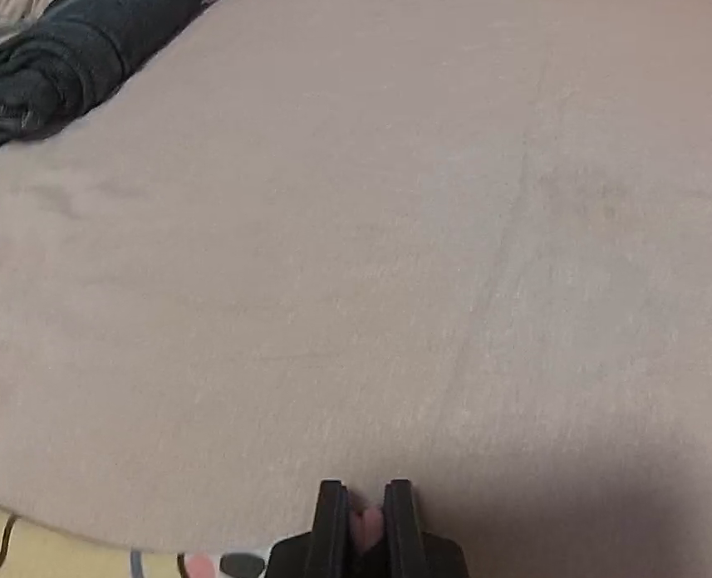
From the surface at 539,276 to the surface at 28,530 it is 0.181 meters.
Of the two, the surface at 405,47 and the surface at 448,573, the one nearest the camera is the surface at 448,573.
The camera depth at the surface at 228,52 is 0.333 meters.
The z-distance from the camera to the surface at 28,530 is 0.129 meters.
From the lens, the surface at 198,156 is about 0.236 meters away.
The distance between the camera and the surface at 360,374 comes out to 0.138 meters.
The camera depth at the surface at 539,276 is 0.143 meters.
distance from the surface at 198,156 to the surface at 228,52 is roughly 0.144 meters
